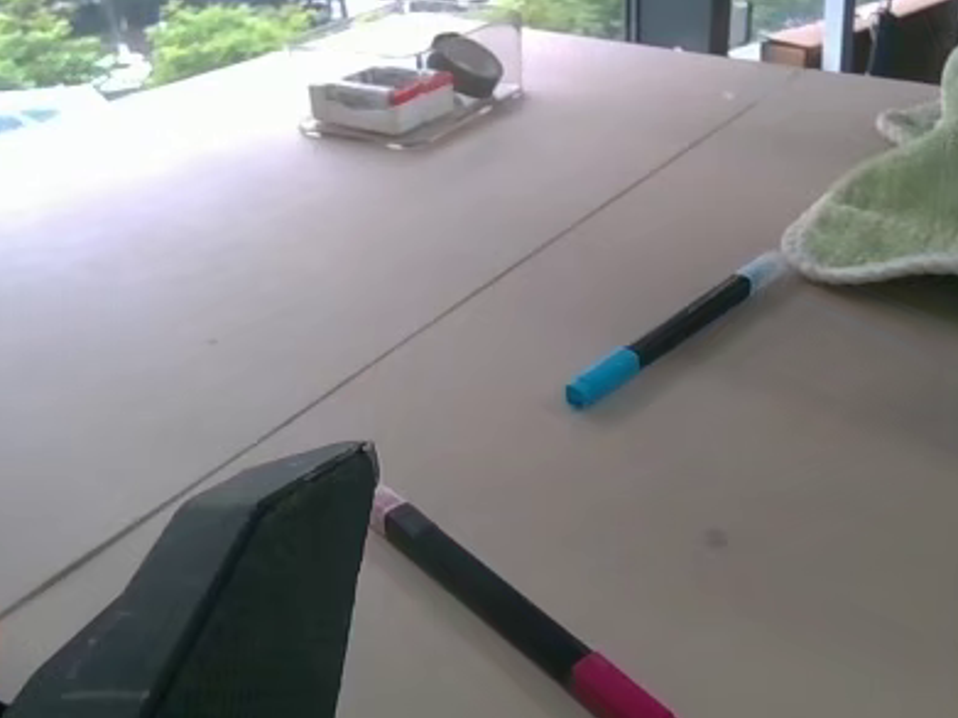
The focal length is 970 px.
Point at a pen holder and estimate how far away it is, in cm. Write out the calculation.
Pixel: (400, 74)
Endpoints: (303, 77), (521, 68)
Size in the image = √((521 − 303)² + (77 − 68)²) = 218 px
True size ≈ 14.5 cm
Depth = focal length × true size / size in the image = 970 × 14.5 / 218 = 64.5 cm
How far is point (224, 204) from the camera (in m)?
0.486
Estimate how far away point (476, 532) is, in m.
0.275
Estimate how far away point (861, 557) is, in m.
0.267
